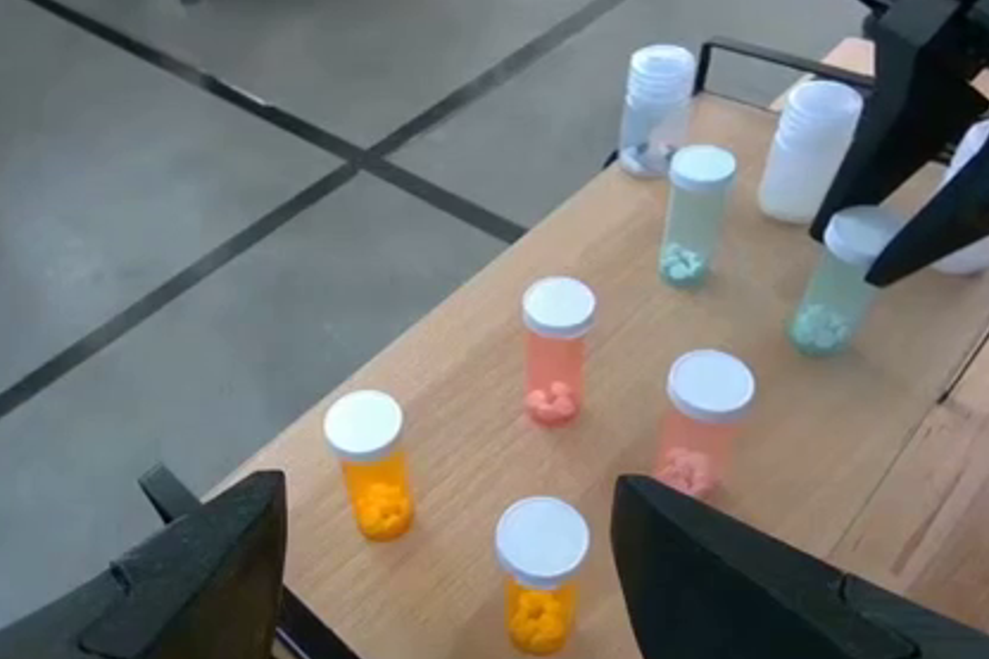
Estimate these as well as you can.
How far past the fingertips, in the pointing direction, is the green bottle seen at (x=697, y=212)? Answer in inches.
Still 9.8 inches.
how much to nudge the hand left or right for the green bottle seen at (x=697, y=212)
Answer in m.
0.123 metres to the right, more or less.
